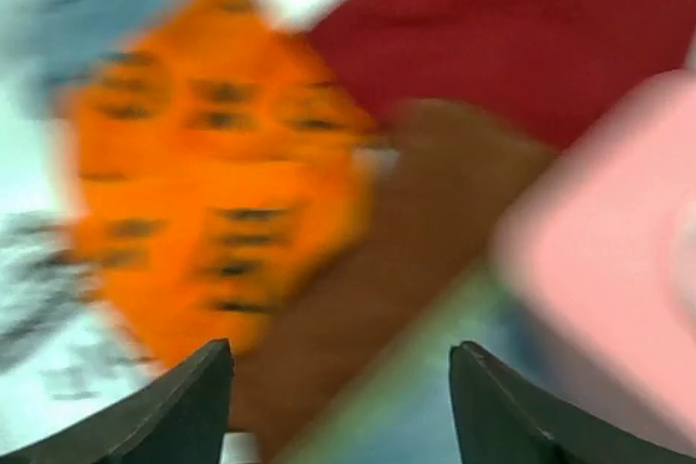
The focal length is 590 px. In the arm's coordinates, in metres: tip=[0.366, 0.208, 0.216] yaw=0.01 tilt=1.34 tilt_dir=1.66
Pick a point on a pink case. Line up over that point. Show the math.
Pink case: pixel (585, 249)
Spot straight below the gripper: (463, 462)
Error right in the picture: about 0.071 m
Error up in the picture: about 0.054 m
Picture right, in the arm's axes = (cos(yaw), sin(yaw)) = (cos(0.01), sin(0.01)) = (1.000, 0.010)
Picture up, in the arm's axes = (-sin(yaw), cos(yaw)) = (-0.010, 1.000)
Move = error right * picture right + error up * picture up = 0.071 * (1.000, 0.010) + 0.054 * (-0.010, 1.000) = (0.070, 0.055) m
Target = tip + move = (0.366, 0.208) + (0.070, 0.055) = (0.436, 0.263) m
Distance to move = sqrt(0.070^2 + 0.055^2) = 0.089 m
Lined up already (within 0.02 m)? 0.089 >= 0.02, so no
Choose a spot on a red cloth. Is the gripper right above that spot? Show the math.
Red cloth: pixel (533, 30)
Spot straight below the gripper: (463, 462)
Error right in the picture: about 0.081 m
Error up in the picture: about 0.306 m
Picture right, in the arm's axes = (cos(yaw), sin(yaw)) = (cos(0.01), sin(0.01)) = (1.000, 0.010)
Picture up, in the arm's axes = (-sin(yaw), cos(yaw)) = (-0.010, 1.000)
Move = error right * picture right + error up * picture up = 0.081 * (1.000, 0.010) + 0.306 * (-0.010, 1.000) = (0.078, 0.307) m
Target = tip + move = (0.366, 0.208) + (0.078, 0.307) = (0.444, 0.515) m
Distance to move = sqrt(0.078^2 + 0.307^2) = 0.317 m
Lined up (within 0.02 m)? 0.317 >= 0.02, so no
